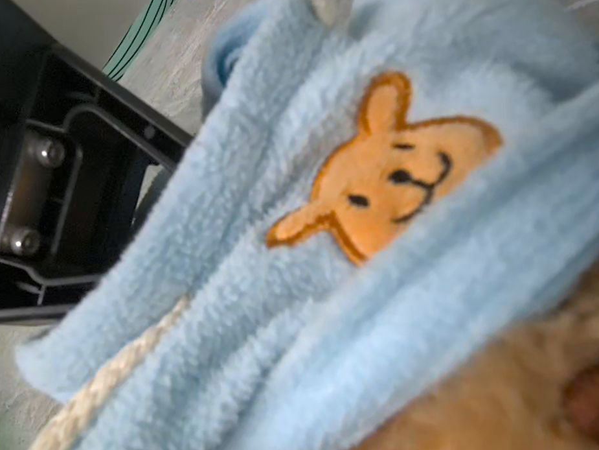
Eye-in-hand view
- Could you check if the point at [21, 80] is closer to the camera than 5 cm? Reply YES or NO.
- NO
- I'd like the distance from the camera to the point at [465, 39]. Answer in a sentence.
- I'd estimate 8.0 cm.
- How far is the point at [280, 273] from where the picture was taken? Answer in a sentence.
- I'd say 7.1 cm.
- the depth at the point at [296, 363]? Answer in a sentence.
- That's 6.9 cm.
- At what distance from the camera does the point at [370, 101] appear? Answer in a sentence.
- I'd say 7.6 cm.
